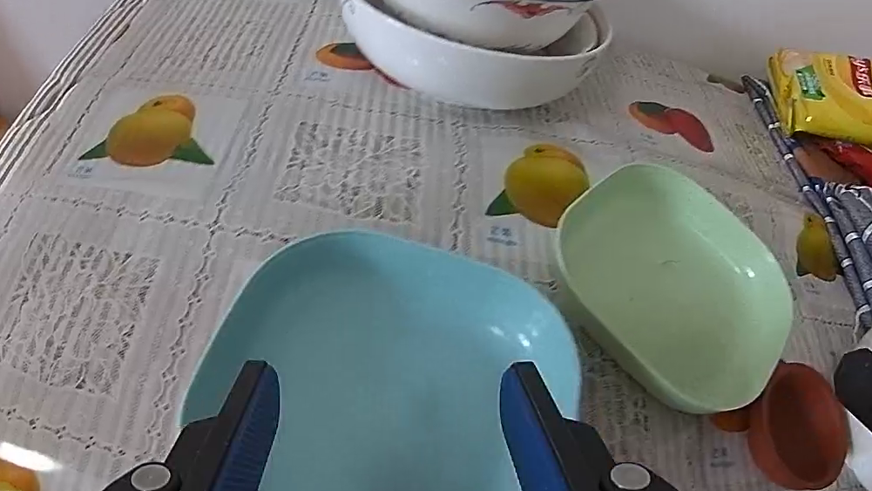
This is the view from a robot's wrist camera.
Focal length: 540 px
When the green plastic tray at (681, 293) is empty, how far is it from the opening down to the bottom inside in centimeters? 2.8
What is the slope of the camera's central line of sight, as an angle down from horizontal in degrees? 51
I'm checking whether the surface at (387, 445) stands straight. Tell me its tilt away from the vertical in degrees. 88
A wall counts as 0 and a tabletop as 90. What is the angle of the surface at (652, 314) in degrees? 90
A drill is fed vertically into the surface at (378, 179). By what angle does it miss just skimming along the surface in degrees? 90
